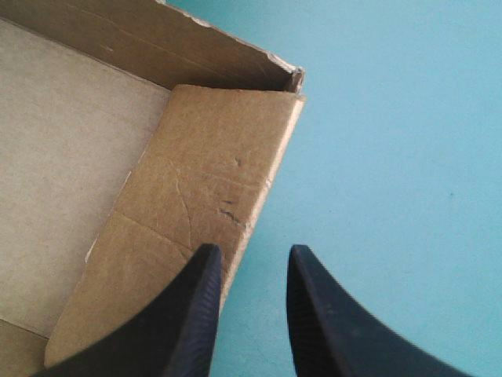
**How far must I translate sideways so my jaws align with the box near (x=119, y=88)? Report lengths in centimeters. No need to be exact. Answer in JSON. Use signs: + is left.**
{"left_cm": 9}

**The box: still ahead of the fingertips after they advance 31 cm in the direction they face? Answer in JSON.**
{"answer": false}

